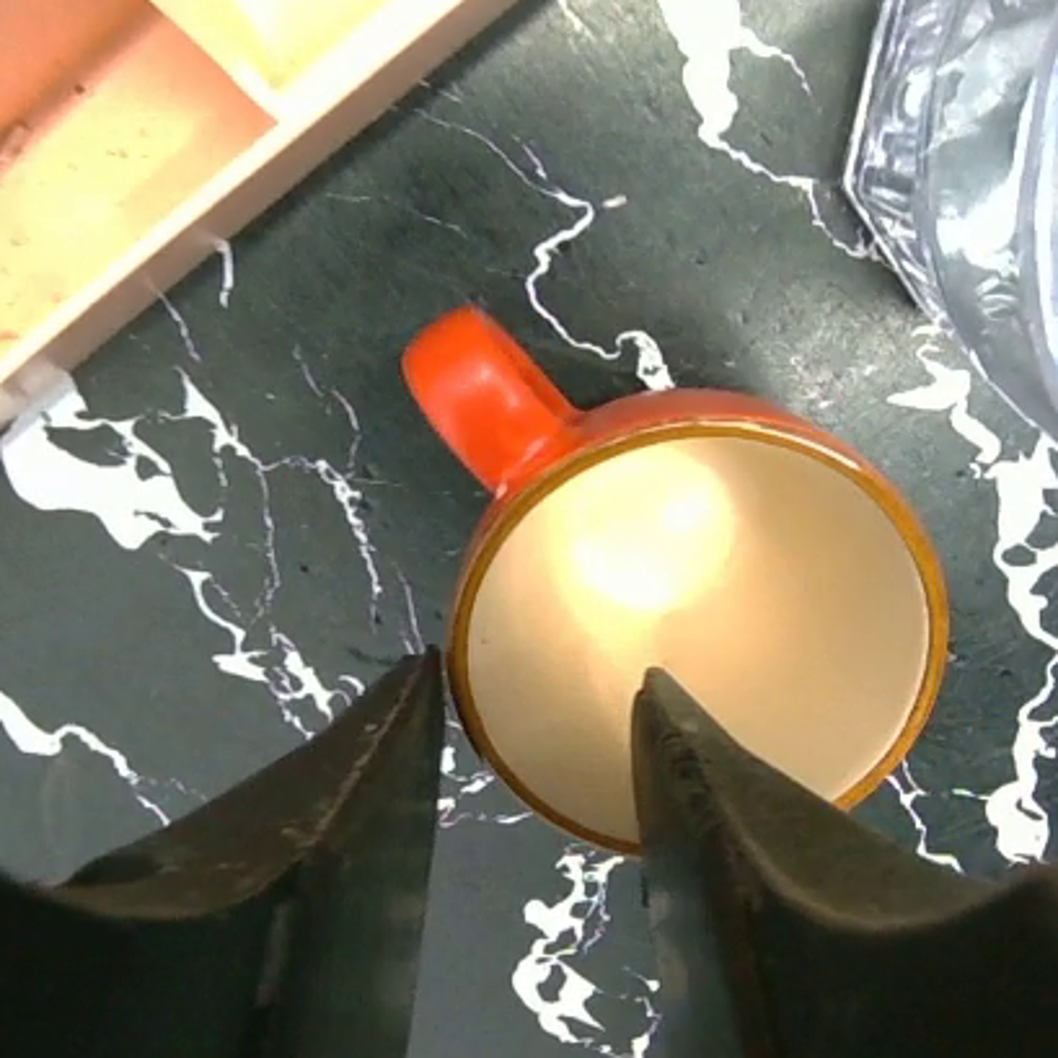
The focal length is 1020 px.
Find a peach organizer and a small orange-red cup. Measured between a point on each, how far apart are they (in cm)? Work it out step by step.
Peach organizer: pixel (3, 130), depth ≈ 14.3 cm
Small orange-red cup: pixel (681, 531), depth ≈ 14.9 cm
Offset in the image plane ≈ 11.3 cm
Depth offset = 14.9 − 14.3 = 0.6 cm
Total distance = √(offset in the image plane² + depth offset²) = √(11.3² + 0.6²) = 11.3 cm
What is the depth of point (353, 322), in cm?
16.9
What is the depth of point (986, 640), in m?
0.191
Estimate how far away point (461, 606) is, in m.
0.128
